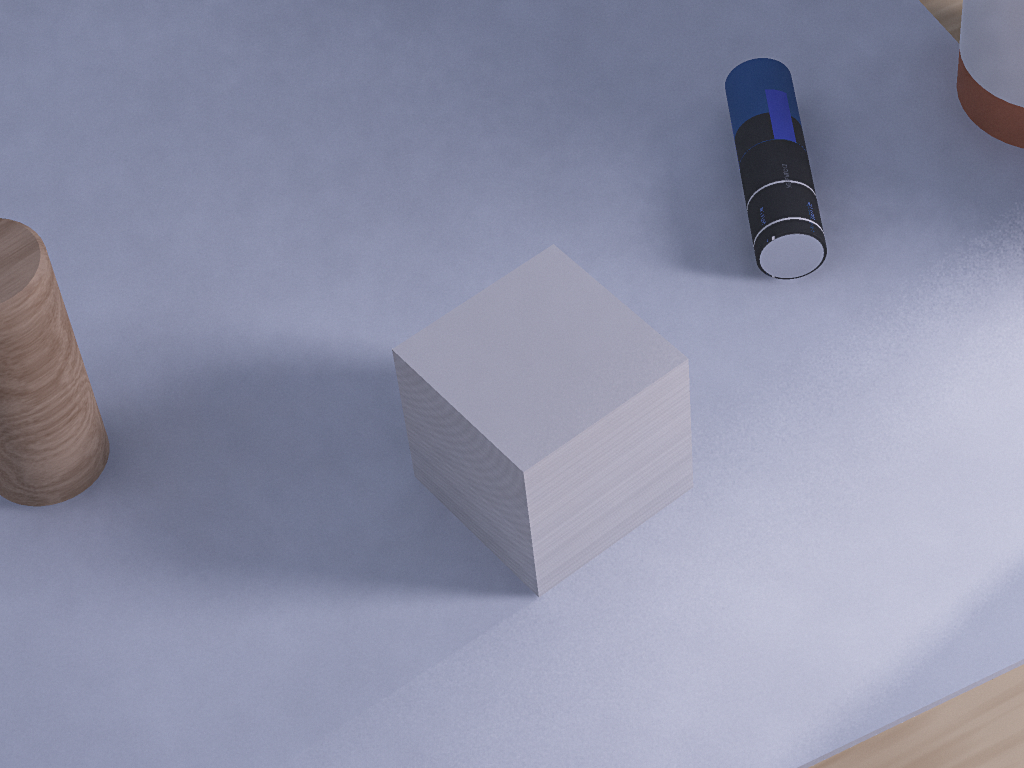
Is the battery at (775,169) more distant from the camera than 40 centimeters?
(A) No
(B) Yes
(B)
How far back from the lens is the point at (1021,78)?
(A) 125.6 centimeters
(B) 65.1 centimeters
(B)
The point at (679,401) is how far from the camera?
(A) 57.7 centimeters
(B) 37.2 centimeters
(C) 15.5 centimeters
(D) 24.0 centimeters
(A)
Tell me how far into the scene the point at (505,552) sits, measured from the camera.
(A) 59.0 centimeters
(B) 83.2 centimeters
(A)
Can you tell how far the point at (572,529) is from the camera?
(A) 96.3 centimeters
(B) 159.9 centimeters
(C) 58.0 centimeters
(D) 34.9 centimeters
(C)
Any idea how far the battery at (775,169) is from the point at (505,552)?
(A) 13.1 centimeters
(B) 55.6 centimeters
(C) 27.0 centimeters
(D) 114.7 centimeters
(A)
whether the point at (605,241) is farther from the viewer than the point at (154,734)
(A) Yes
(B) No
(A)
